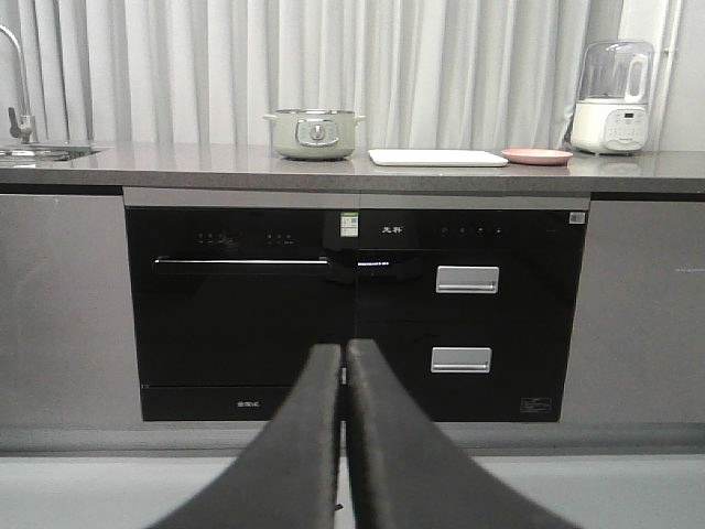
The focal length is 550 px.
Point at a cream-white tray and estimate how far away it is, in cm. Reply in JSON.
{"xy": [438, 157], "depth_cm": 164.5}
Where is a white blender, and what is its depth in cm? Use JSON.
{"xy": [613, 98], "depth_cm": 181.3}
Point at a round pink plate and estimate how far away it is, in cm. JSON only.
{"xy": [535, 157], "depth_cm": 153.2}
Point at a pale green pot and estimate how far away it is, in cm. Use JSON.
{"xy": [315, 133], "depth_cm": 151.0}
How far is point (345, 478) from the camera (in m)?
1.508
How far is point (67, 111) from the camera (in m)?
1.918
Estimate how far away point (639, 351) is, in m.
1.526
